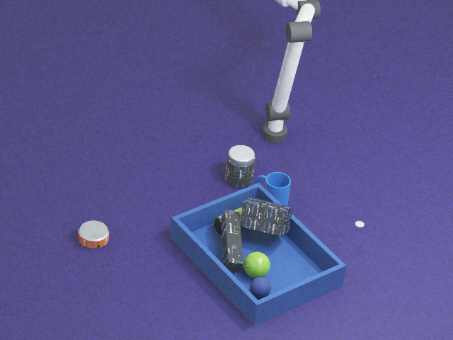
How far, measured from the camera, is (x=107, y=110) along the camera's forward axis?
16.260 ft

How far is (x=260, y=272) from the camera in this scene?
4.39 m

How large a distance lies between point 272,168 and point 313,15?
48.7 cm

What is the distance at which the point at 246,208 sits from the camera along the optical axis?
176.19 inches

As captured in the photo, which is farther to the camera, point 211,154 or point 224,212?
point 211,154

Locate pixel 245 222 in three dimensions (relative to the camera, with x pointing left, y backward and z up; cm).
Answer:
(-5.4, -448.2, -14.3)

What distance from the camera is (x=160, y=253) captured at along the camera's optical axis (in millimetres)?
4477

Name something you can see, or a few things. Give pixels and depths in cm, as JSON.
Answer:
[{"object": "can", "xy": [93, 234], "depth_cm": 446.3}, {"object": "jar", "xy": [240, 166], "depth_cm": 466.5}]

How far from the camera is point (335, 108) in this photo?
199.05 inches

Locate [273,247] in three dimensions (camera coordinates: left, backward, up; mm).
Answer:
(-131, -4530, -215)

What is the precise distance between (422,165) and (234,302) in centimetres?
85.8

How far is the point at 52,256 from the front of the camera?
14.542ft

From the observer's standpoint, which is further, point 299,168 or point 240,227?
point 299,168

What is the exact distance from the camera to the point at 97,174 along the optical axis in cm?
471.7

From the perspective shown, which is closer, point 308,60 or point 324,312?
point 324,312

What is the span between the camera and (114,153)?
4798mm

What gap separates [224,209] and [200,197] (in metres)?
0.12

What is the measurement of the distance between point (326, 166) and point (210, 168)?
34.7cm
